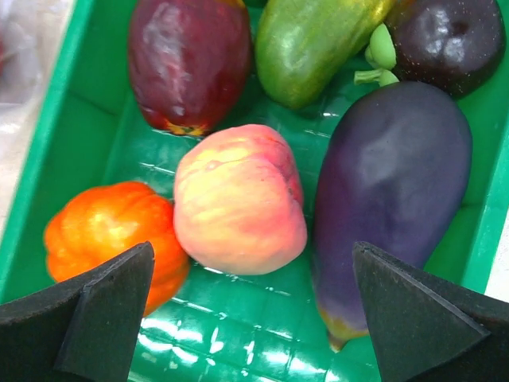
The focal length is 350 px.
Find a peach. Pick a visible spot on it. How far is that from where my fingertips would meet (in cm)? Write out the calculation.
Where the fingertips would meet: pixel (253, 257), depth ≈ 14.8 cm
Peach: pixel (240, 228), depth ≈ 15.9 cm
Ahead = object depth - fingertip depth = 15.9 - 14.8 = 1.1 cm
Right of the fingertips ≈ -0.6 cm
Down from the fingertips ≈ -1.1 cm
Total distance = sqrt(ahead^2 + right^2 + down^2) = sqrt(1.1^2 + (-0.6)^2 + (-1.1)^2) = 1.7 cm
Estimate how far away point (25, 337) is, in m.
0.067
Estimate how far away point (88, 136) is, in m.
0.217
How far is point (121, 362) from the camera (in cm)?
11.4
